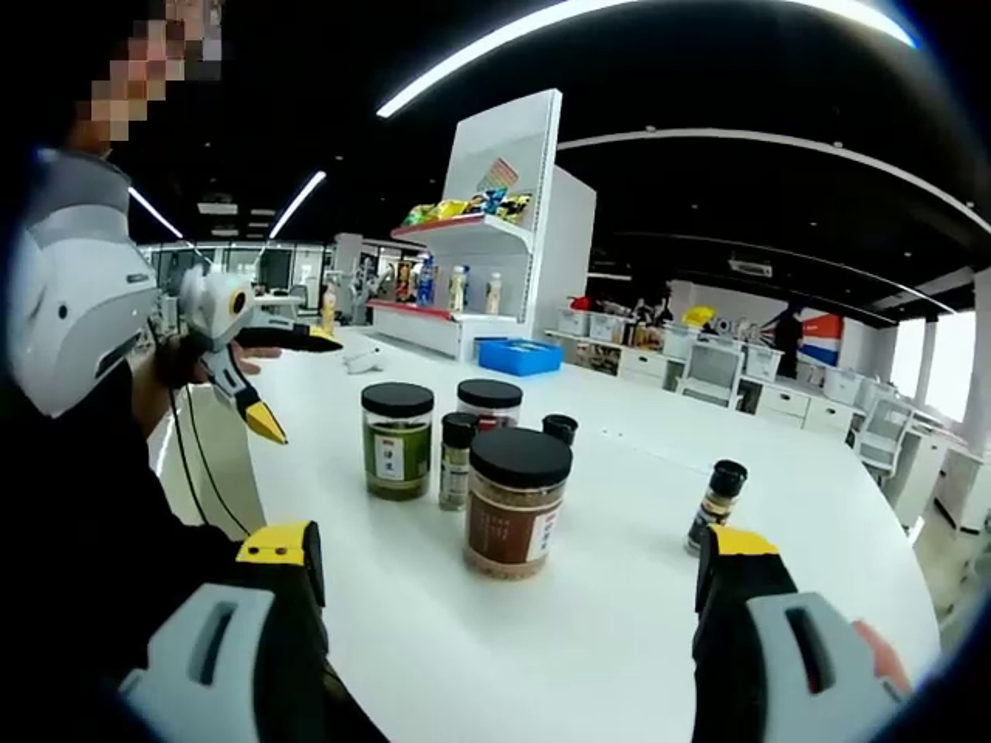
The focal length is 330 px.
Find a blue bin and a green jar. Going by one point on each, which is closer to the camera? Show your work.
Blue bin: pixel (519, 356), depth ≈ 102.9 cm
Green jar: pixel (398, 440), depth ≈ 32.7 cm
Depths: 32.7 < 102.9
Closer to the camera: green jar
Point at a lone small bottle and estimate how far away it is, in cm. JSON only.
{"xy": [717, 503], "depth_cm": 26.9}
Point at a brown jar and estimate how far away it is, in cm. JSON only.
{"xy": [516, 500], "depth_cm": 23.1}
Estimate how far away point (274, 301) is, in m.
4.72
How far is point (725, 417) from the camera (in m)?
0.85
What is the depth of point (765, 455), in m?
0.56
